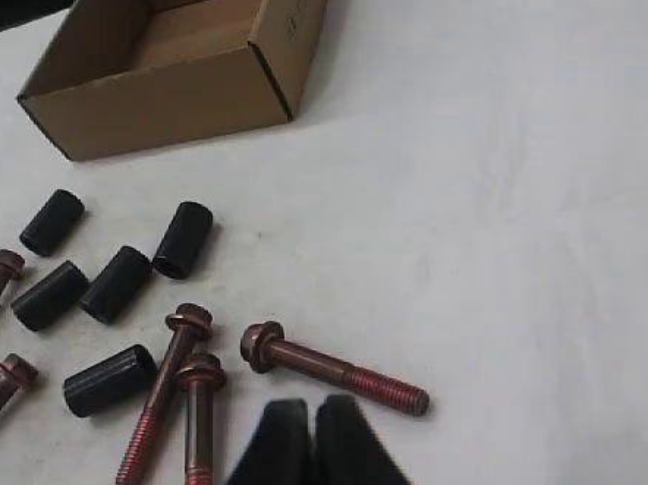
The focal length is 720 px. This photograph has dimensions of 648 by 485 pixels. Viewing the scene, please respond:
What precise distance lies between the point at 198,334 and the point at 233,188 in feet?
0.267

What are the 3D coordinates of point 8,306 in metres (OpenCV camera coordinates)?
(-0.152, 0.031, 0.345)

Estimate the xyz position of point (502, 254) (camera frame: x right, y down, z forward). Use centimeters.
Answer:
(6.3, 0.4, 25.6)

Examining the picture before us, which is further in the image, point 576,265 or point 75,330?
point 75,330

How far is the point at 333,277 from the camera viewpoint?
277mm

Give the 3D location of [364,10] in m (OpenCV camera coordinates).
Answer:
(0.022, -0.129, 0.402)

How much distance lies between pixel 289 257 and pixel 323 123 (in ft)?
0.265

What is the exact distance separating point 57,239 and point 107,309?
3.05 inches

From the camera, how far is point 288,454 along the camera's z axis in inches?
3.75

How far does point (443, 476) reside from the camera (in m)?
0.217

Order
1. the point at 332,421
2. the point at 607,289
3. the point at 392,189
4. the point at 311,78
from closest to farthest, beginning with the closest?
1. the point at 332,421
2. the point at 607,289
3. the point at 392,189
4. the point at 311,78

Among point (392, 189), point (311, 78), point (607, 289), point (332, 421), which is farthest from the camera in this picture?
point (311, 78)

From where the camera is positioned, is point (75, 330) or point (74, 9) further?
point (74, 9)

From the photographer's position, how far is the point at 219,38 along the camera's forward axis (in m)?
0.457

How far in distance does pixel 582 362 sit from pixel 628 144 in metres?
0.090

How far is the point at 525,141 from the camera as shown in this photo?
285 millimetres

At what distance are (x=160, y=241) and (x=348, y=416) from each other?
0.783 feet

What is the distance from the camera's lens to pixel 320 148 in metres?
0.328

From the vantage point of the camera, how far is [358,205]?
0.295m

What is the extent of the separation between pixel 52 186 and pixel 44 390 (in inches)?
5.71

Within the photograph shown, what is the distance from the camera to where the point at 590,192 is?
258mm

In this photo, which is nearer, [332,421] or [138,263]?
[332,421]

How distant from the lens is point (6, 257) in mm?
354
